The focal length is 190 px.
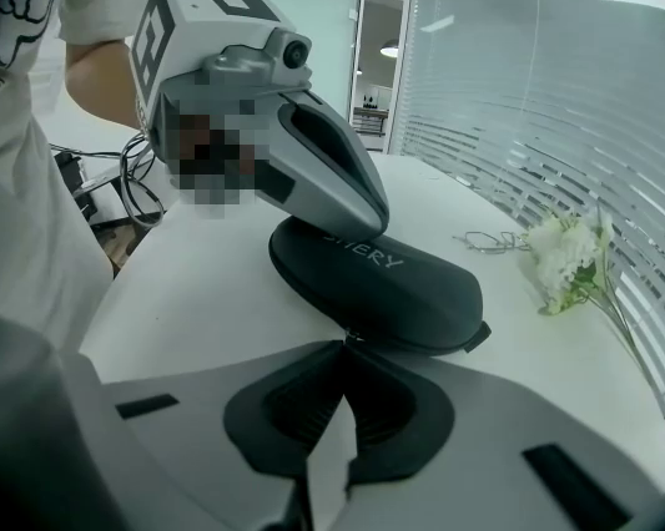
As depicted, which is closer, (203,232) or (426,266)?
(426,266)

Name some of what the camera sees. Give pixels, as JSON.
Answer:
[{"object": "glasses case", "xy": [397, 288]}]

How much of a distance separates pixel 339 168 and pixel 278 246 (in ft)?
0.214

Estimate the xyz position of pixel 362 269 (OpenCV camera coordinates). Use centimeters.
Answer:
(1.6, 0.3, 10.3)

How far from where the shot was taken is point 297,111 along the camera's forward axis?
9.6 cm

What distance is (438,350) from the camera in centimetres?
10.1

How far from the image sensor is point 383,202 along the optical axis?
4.18 inches

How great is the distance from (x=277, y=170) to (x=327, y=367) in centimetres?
9.5

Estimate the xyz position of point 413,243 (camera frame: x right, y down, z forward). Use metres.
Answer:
(0.096, -0.025, 0.211)

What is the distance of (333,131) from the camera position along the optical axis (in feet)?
0.343

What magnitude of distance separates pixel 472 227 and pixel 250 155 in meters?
0.304

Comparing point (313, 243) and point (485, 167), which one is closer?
point (313, 243)

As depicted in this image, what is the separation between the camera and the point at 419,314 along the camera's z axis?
9.2 centimetres

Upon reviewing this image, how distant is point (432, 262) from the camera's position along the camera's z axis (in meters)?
0.110

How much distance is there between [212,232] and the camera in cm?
21.5

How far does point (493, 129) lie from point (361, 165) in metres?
0.461

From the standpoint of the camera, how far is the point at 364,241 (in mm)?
115

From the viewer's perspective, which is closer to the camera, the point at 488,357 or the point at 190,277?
the point at 488,357
